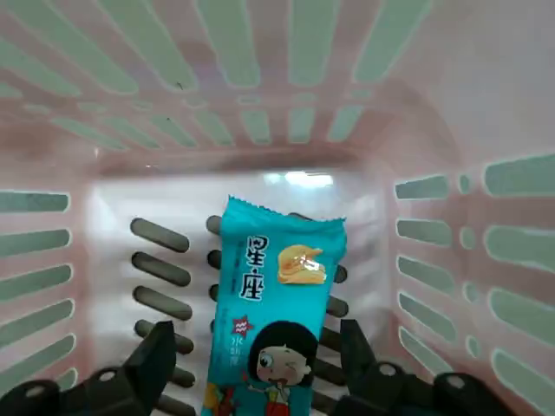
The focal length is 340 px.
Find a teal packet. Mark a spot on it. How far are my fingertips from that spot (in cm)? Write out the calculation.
Where the fingertips would meet: pixel (260, 327), depth: about 15.6 cm
Teal packet: pixel (280, 259), depth: about 14.2 cm
Forward = object depth - fingertip depth = 14.2 - 15.6 = -1.4 cm
Right of the fingertips: about 0.9 cm
Down from the fingertips: about -3.3 cm
Total distance = sqrt(forward^2 + right^2 + down^2) = sqrt((-1.4)^2 + 0.9^2 + (-3.3)^2) = 3.7 cm
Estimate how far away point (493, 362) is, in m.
0.090
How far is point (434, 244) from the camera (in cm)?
12.1
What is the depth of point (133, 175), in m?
0.176
